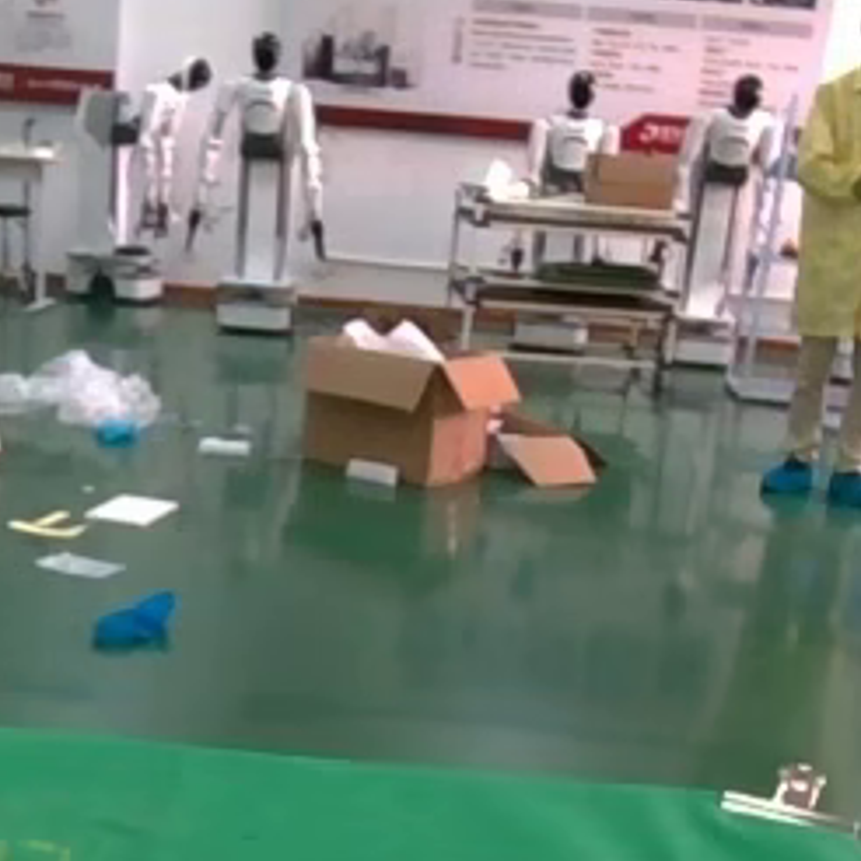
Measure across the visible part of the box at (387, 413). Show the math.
True size ≈ 61.9 cm
Opposite edges: (304, 405), (489, 423)
Size in the image = √((489 − 304)² + (423 − 405)²) = 186 px
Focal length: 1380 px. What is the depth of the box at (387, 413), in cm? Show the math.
Distance = focal length × true size / size in the image = 1380 × 61.9 / 186 = 459.3 cm
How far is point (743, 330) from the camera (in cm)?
652.7
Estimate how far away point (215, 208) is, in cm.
674.5
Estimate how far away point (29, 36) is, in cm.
644.9
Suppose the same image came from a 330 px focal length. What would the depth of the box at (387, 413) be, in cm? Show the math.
Distance = focal length × true size / size in the image = 330 × 61.9 / 186 = 109.8 cm
